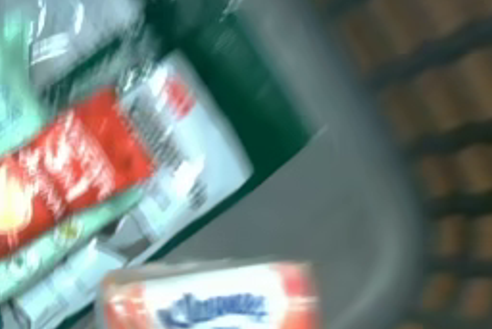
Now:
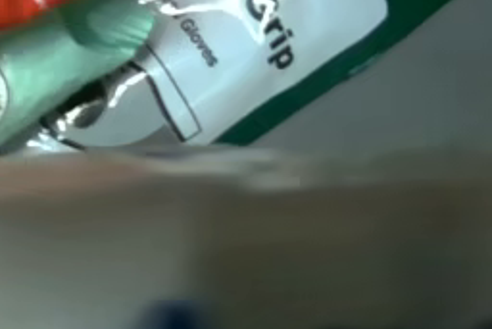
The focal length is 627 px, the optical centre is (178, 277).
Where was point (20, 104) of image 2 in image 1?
[85, 232]
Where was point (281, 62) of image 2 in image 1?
[197, 204]
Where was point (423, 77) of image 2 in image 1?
[268, 206]
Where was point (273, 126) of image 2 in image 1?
[195, 233]
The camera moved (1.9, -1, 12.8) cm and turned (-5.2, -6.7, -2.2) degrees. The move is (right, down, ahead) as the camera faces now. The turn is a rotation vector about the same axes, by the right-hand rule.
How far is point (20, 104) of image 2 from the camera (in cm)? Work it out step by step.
Same point in image 1: (85, 232)
Lens distortion: small
Without the rotation = (85, 232) rotated by (5.2, 6.7, 2.2) degrees = (161, 173)
Parallax in x = 161 - 20 = 141 px
Pixels from centre = 161 - 178 = -17 px
Depth = (focal length * move right - pixels from centre * move ahead) / parallax = (627 * 1.9 - (-17) * 12.8) / 141 = (1191.3 - (-217.6)) / 141 = 1408.9 / 141 = 10.0 cm
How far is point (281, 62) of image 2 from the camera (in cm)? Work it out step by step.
Same point in image 1: (197, 204)
Lens distortion: small
Without the rotation = (197, 204) rotated by (5.2, 6.7, 2.2) degrees = (276, 147)
Parallax in y = 147 - 62 = 85 px
Pixels from centre = 147 - 277 = -130 px
Depth = (focal length * move down - pixels from centre * move ahead) / parallax = (627 * (-1) - (-130) * 12.8) / 85 = (-627 - (-1664)) / 85 = 1037 / 85 = 12.2 cm
